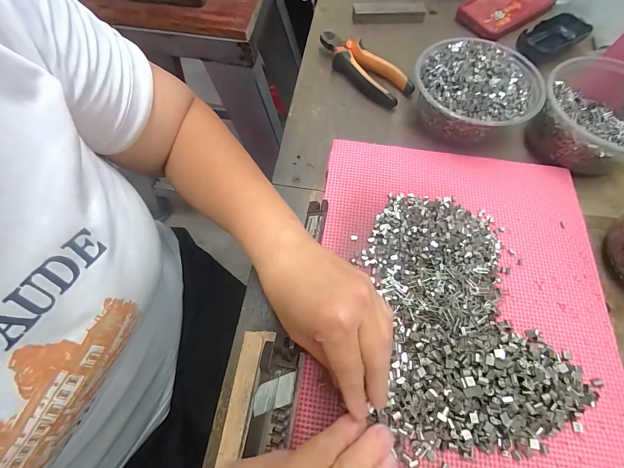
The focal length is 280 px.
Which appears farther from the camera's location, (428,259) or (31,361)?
(428,259)

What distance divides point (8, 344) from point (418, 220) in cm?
30.2

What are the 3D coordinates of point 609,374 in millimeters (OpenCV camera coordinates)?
(243, 115, 230)

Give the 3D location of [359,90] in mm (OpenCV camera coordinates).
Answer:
(63, -192, 377)

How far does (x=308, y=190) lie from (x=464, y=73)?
0.205 meters

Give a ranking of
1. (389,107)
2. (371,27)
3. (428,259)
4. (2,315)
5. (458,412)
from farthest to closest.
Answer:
(371,27)
(389,107)
(428,259)
(458,412)
(2,315)

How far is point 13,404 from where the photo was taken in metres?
0.157

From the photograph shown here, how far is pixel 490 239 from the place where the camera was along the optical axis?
0.886 ft

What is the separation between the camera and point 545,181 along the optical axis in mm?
304

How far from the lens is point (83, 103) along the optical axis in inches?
7.40

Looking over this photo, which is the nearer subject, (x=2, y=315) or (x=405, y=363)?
(x=2, y=315)

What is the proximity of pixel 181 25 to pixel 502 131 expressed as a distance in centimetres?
54.2

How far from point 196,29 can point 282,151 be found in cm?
34.9

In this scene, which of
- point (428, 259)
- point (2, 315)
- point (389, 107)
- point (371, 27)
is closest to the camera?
point (2, 315)

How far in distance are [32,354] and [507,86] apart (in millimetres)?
446

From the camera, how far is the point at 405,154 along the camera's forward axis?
321 millimetres

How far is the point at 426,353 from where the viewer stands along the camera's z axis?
22.3cm

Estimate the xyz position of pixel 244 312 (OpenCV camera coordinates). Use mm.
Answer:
(-62, 73, 259)

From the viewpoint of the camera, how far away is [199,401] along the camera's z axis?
0.320 m

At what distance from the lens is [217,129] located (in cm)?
28.0

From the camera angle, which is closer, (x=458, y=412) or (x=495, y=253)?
(x=458, y=412)

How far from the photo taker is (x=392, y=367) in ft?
0.743

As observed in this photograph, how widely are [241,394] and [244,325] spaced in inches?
2.14
